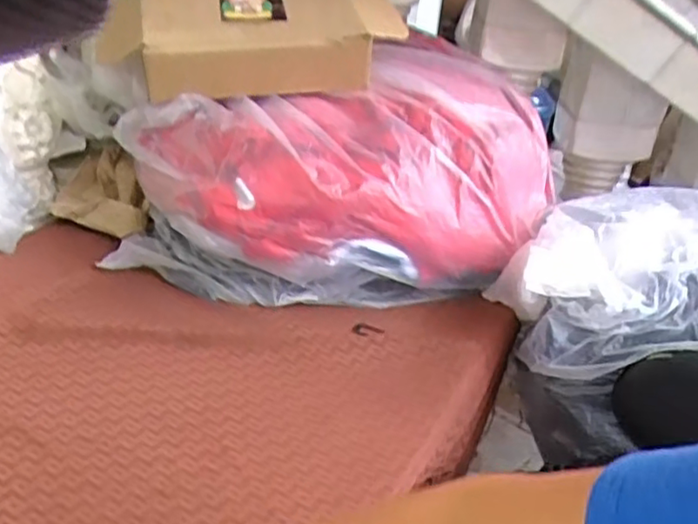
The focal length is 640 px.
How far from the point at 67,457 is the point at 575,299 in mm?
541

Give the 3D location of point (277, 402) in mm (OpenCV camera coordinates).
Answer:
(-75, 146, 669)

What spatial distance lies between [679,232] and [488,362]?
0.287m

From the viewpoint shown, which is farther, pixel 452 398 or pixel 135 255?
pixel 135 255

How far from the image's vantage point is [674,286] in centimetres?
71.6

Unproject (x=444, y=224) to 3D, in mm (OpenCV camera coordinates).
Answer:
(112, -44, 755)

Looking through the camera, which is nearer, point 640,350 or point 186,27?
point 640,350

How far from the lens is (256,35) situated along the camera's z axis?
0.785 meters

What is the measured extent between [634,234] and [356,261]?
1.138 ft

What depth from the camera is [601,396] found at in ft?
2.351

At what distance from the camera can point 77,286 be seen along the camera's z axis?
2.552ft

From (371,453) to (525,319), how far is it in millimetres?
321

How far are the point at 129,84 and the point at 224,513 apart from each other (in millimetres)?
541

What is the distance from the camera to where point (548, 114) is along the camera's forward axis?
2032mm

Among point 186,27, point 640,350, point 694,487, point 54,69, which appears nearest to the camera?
point 694,487

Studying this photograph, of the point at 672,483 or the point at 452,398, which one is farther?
the point at 452,398

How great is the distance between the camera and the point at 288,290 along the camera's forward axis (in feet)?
2.555

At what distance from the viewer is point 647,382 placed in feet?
2.259

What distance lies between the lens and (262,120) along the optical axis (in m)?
0.733

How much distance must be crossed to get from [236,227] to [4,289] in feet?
0.966

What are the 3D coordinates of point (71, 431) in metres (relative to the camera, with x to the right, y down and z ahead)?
(-0.264, 0.161, 0.612)

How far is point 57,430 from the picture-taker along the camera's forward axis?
0.613 metres

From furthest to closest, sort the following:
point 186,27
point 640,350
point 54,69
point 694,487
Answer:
point 54,69
point 186,27
point 640,350
point 694,487
